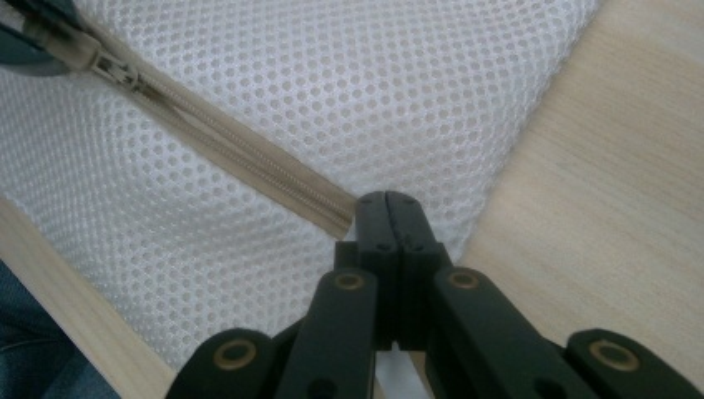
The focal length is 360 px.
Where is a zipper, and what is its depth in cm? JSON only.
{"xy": [236, 148], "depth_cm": 10.3}
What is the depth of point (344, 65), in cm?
12.2
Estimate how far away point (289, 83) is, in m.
0.123
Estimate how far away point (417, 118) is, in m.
0.098
